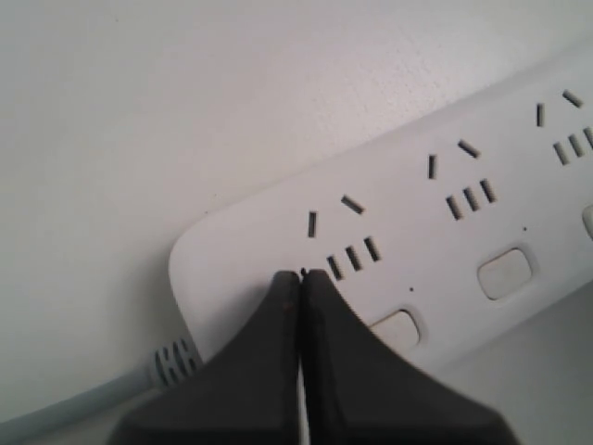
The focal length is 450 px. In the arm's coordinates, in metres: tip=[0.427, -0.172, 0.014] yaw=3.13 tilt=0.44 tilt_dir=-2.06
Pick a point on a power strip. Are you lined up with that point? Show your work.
Power strip: pixel (446, 227)
Where the gripper would land: (275, 297)
Gap right in the picture: about 0.048 m
Gap up in the picture: about 0.025 m
Picture right, in the arm's axes = (cos(yaw), sin(yaw)) = (cos(3.13), sin(3.13)) = (-1.000, 0.012)
Picture up, in the arm's axes = (-sin(yaw), cos(yaw)) = (-0.012, -1.000)
Move = gap right * picture right + gap up * picture up = 0.048 * (-1.000, 0.012) + 0.025 * (-0.012, -1.000) = (-0.048, -0.024) m
New position = tip + move = (0.427, -0.172) + (-0.048, -0.024) = (0.379, -0.196) m
Distance to move = sqrt((-0.048)^2 + (-0.024)^2) = 0.054 m
Lined up (within 0.02 m)? 0.054 >= 0.02, so no
